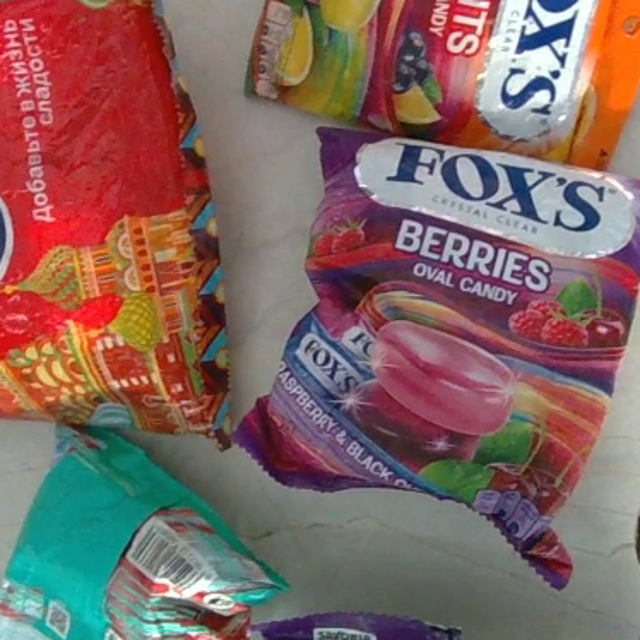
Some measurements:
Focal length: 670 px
If the robot kept only the left half of the image, would the fruit packet @ (449, 368) still be visible? Format: JSON
=> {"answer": "no"}
If this image were a map with north pointing up, which of the purple packet @ (336, 639) or the fruit packet @ (449, 368) would lie further north? Format: JSON
=> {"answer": "the fruit packet"}
In the horizontal range covered by the fruit packet @ (449, 368) and the purple packet @ (336, 639), is the fruit packet @ (449, 368) at the left or right end? Format: JSON
=> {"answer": "right"}
